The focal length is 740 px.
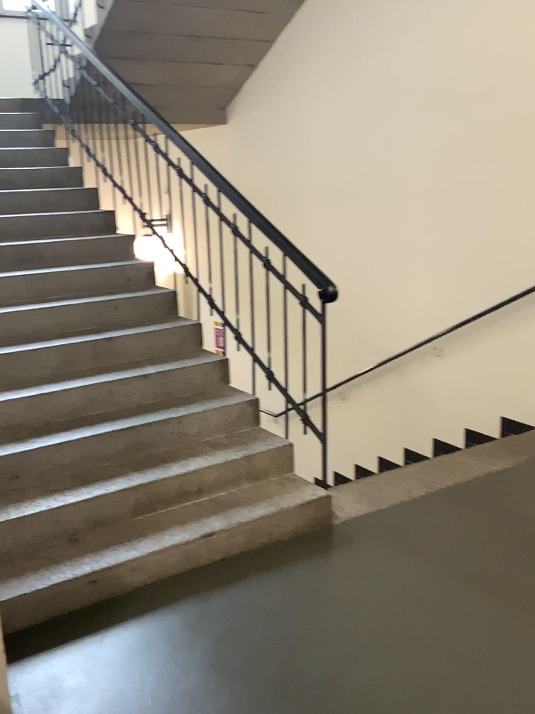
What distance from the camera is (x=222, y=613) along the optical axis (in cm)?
264

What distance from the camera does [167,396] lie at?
369 cm

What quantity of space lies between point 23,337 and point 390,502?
2001 mm

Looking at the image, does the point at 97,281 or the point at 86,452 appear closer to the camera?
the point at 86,452

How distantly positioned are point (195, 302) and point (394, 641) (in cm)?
239

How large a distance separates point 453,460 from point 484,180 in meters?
1.79

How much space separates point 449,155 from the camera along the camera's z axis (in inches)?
189

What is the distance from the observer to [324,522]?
332 centimetres

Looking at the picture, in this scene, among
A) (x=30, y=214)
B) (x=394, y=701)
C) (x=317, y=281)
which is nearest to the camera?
(x=394, y=701)

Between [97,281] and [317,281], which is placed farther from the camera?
[97,281]

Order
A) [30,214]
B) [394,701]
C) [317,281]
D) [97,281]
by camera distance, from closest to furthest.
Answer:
[394,701] < [317,281] < [97,281] < [30,214]

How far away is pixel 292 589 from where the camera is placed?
110 inches

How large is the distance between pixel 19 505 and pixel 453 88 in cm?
362

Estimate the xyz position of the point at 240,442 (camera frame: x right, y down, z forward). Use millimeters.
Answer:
(-131, 409, 3561)

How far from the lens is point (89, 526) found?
298 centimetres

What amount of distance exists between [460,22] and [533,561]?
336 cm

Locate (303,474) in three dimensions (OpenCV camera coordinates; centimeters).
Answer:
(17, 56, 358)

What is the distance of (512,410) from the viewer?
470 centimetres

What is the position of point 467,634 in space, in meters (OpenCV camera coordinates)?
(0.67, 0.93, 2.49)

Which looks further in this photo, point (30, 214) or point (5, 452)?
point (30, 214)

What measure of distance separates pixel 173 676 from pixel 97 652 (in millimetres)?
304

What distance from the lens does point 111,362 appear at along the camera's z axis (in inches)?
150

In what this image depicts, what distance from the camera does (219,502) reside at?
324cm
